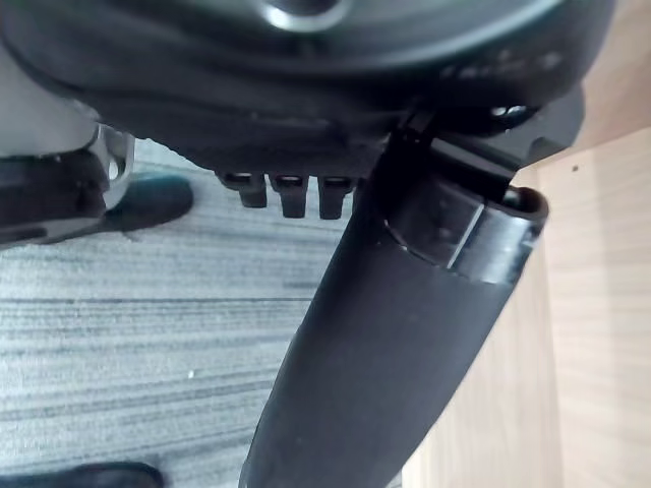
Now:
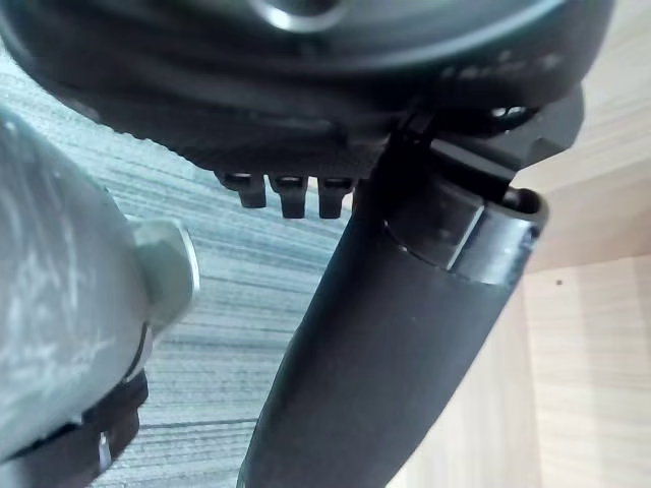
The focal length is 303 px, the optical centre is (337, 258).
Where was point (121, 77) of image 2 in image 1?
on the gripper
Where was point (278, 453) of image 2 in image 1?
on the gripper
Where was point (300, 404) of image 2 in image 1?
on the gripper
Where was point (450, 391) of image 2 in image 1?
on the gripper
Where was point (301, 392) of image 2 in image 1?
on the gripper
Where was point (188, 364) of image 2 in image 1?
[209, 251]
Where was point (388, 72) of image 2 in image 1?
on the gripper
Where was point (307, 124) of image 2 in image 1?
on the gripper
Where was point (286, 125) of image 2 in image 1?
on the gripper
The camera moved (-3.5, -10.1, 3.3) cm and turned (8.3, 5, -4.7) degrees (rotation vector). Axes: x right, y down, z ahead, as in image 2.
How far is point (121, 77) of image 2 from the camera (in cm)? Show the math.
Match in image 1: it moves with the camera, so can't triangulate
Depth: about 3.9 cm
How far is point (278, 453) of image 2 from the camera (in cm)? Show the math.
Match in image 1: it moves with the camera, so can't triangulate
Depth: about 6.9 cm
